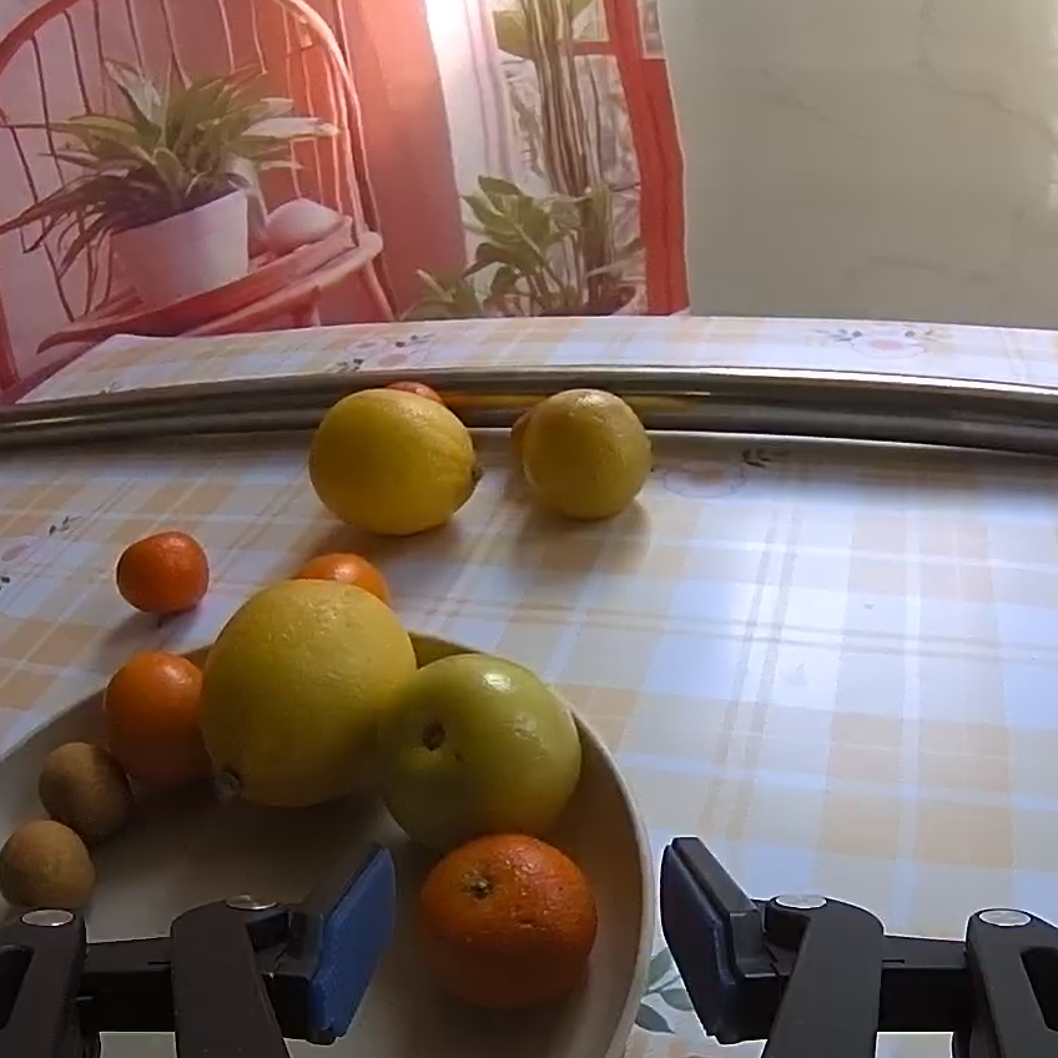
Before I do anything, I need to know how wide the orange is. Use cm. approx. 3.6 cm
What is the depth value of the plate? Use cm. approx. 19.6 cm
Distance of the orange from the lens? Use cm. approx. 17.5 cm
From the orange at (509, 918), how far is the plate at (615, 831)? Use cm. approx. 3.3 cm
